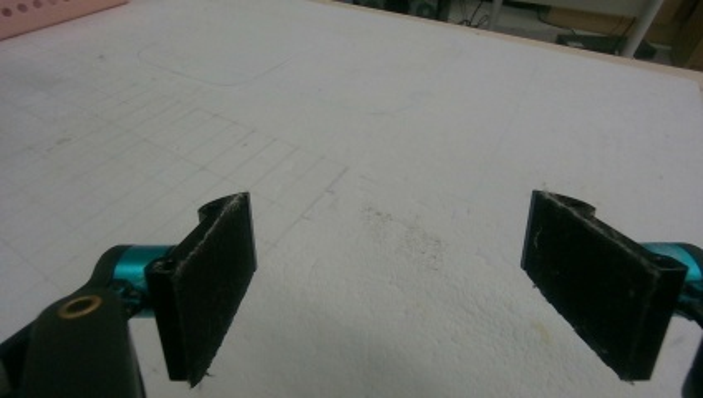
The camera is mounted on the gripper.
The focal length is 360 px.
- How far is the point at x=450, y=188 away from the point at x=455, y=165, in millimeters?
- roughly 22 millimeters
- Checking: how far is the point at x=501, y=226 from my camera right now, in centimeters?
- roughly 19.2 centimeters
